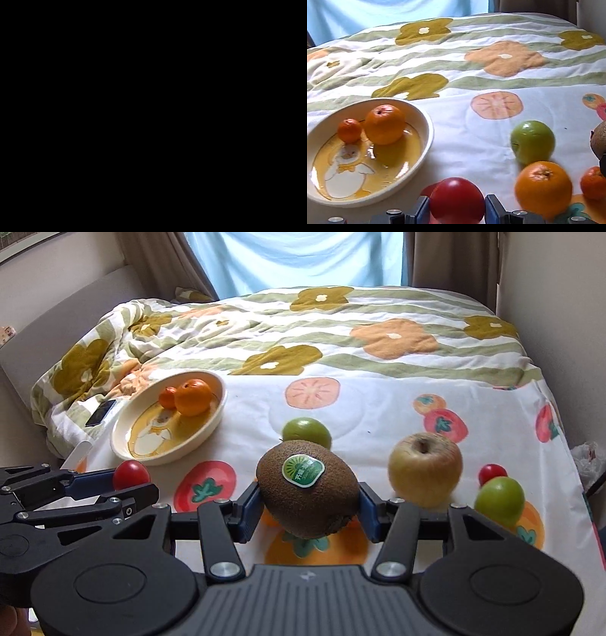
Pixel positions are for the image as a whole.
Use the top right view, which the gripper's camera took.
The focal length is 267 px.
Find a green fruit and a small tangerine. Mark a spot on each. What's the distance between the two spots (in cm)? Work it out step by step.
Green fruit: pixel (532, 142), depth ≈ 29.4 cm
Small tangerine: pixel (349, 130), depth ≈ 35.4 cm
Offset across the image ≈ 23.8 cm
Depth offset = 35.4 − 29.4 = 6.0 cm
Straight-line distance = √(offset across the image² + depth offset²) = √(23.8² + 6.0²) = 24.5 cm
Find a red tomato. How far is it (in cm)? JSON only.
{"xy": [457, 203], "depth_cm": 14.1}
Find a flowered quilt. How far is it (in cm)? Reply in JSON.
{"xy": [498, 62], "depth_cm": 89.0}
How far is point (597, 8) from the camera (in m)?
1.14
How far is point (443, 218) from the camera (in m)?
0.14
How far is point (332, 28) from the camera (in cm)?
146.0
